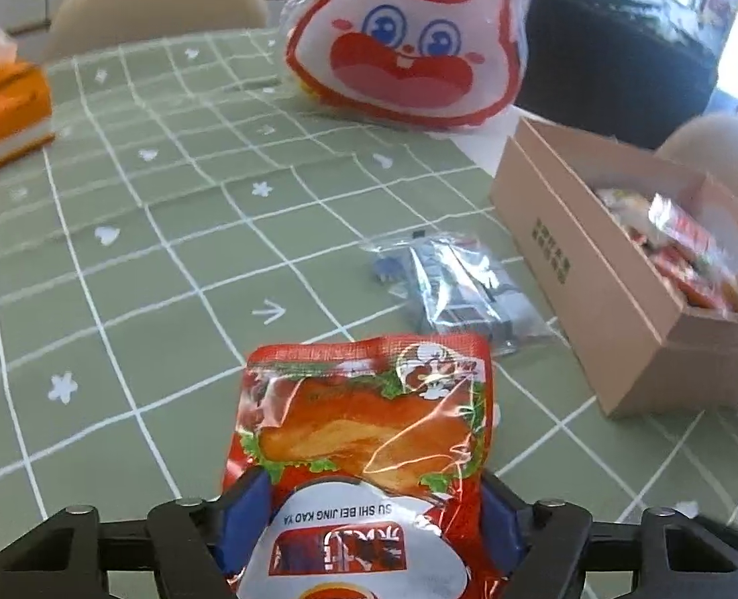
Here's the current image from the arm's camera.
What's the z-distance of the red snack packet located at column 365, row 424 from the camera?
roughly 14.8 centimetres

what depth is pixel column 476, row 566 at
roughly 11.4 centimetres

What's the distance to pixel column 685, row 528 from the camera position?
roughly 7.5 centimetres

Let me know the depth of pixel column 548, row 106.
roughly 210.8 centimetres

